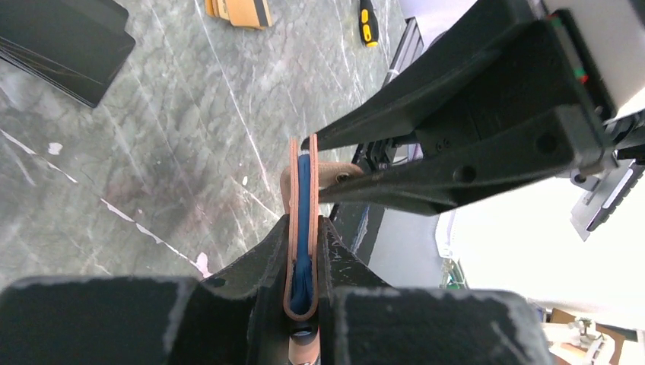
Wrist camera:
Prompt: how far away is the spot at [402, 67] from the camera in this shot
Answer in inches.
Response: 24.6 in, roughly.

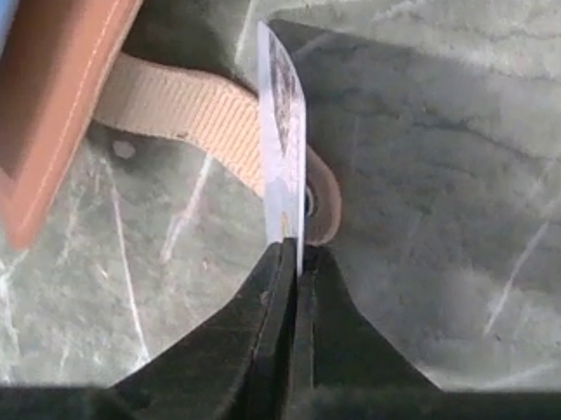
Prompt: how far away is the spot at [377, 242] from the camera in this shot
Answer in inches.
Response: 6.5 in, roughly.

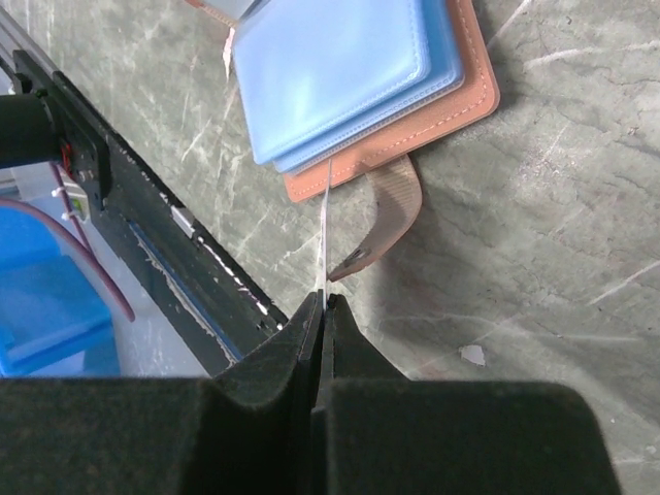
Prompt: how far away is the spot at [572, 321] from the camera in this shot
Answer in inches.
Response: 5.3 in, roughly.

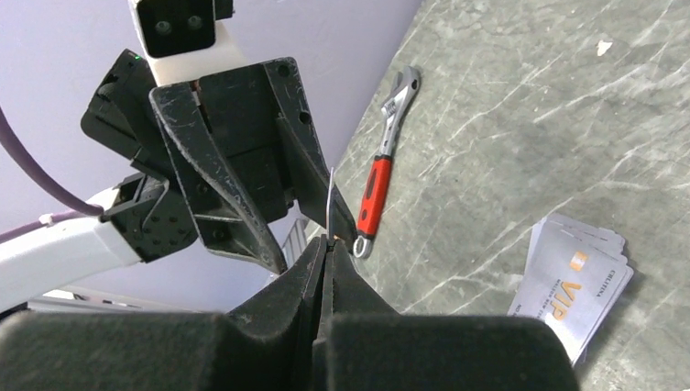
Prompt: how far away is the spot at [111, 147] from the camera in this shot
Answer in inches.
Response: 12.1 in, roughly.

